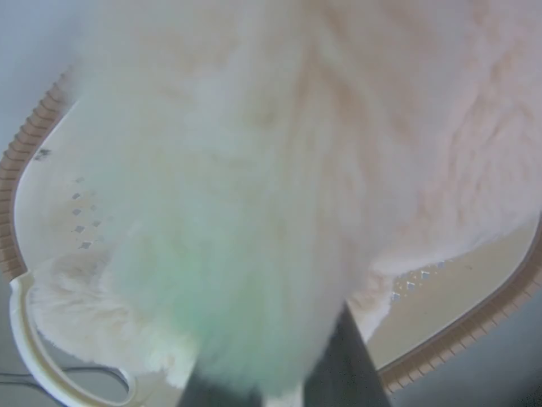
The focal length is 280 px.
Locate the basket with one point. If it isn't there, say None.
=> column 479, row 316
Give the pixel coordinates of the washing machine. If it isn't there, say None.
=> None
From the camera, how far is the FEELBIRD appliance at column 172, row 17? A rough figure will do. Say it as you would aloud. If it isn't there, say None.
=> None
does the spot at column 16, row 164 sit further than 41 centimetres away from the lens
Answer yes or no.
=> no
